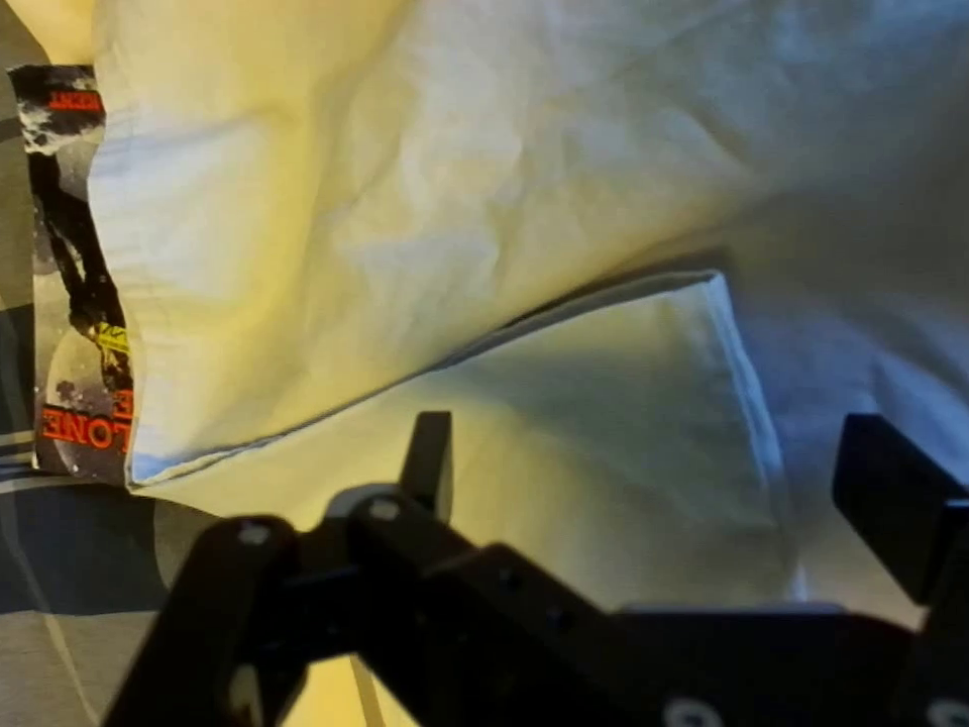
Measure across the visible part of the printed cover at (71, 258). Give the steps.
True span ≈ 17.2 cm
Edges: (59, 65), (86, 478)
Span in the image = √((86 − 59)² + (478 − 65)²) = 414 px
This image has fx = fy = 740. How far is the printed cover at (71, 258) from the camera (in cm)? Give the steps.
Depth = focal length × true span ÷ span in the image = 740 × 17.2 ÷ 414 = 30.7 cm
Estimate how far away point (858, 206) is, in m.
0.162
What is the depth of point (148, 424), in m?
0.291
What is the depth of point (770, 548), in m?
0.180
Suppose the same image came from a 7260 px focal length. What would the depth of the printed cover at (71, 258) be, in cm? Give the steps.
Depth = focal length × true span ÷ span in the image = 7260 × 17.2 ÷ 414 = 301.6 cm
